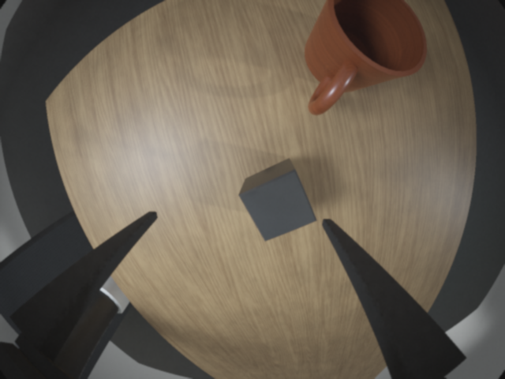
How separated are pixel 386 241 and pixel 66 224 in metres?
1.426

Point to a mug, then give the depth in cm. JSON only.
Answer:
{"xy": [369, 40], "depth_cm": 11.3}

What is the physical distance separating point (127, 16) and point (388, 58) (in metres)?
1.557

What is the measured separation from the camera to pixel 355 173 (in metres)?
0.173

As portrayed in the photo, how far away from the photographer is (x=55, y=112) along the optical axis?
0.173 meters

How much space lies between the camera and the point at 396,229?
0.190 meters

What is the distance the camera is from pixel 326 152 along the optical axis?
170mm

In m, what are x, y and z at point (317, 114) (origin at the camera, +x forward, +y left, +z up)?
(0.112, -0.042, 0.048)

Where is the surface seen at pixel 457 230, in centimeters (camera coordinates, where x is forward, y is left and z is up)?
(18.1, -33.5, -6.6)

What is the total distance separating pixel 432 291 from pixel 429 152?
0.307m

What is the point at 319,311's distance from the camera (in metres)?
0.247

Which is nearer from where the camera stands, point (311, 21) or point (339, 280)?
point (311, 21)

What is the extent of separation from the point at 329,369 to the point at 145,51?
2.567ft

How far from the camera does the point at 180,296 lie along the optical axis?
10.25 inches

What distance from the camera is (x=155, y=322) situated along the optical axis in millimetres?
310

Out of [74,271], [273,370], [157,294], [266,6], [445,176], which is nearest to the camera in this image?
[74,271]

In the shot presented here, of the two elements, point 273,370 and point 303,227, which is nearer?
point 303,227

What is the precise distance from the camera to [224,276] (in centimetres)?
23.3

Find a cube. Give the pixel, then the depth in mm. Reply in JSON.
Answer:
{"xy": [277, 200], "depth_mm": 141}
